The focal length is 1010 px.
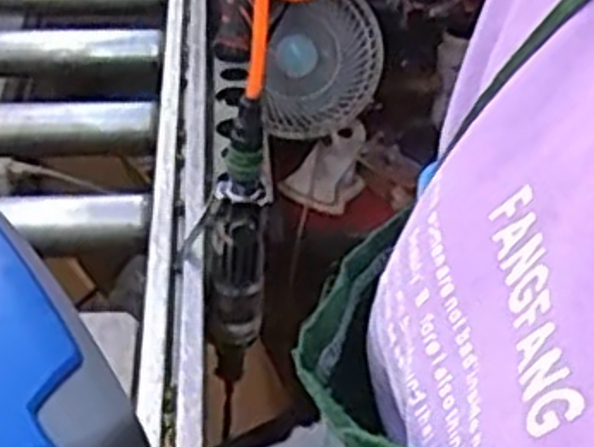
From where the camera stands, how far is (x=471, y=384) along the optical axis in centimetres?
25.4

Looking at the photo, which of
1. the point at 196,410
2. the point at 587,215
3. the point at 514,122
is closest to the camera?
the point at 587,215

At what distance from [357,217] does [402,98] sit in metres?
0.226

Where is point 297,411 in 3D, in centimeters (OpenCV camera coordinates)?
(0.1, 25.3, 135.9)

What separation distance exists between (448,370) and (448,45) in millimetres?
1302

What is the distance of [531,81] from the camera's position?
26.8 cm

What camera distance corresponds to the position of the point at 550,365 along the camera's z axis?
0.225 metres

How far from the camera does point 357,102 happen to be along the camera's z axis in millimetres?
1325

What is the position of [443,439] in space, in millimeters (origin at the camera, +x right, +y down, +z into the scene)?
(38, 55, 260)

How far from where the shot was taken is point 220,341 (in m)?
0.777

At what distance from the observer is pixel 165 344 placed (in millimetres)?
667

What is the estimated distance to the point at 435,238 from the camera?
0.283m

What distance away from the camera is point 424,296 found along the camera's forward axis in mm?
280

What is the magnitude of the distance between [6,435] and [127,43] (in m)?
0.824

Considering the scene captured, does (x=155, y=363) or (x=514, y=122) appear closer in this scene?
(x=514, y=122)

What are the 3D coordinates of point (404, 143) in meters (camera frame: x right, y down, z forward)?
(0.159, -0.118, 1.493)

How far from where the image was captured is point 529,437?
0.738 ft

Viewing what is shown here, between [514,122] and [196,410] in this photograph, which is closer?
[514,122]

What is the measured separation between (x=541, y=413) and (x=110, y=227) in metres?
0.643

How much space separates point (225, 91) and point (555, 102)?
2.499 ft

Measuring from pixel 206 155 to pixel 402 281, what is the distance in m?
0.594

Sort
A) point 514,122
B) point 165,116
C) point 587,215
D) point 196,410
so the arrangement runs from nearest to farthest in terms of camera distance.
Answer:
point 587,215 < point 514,122 < point 196,410 < point 165,116
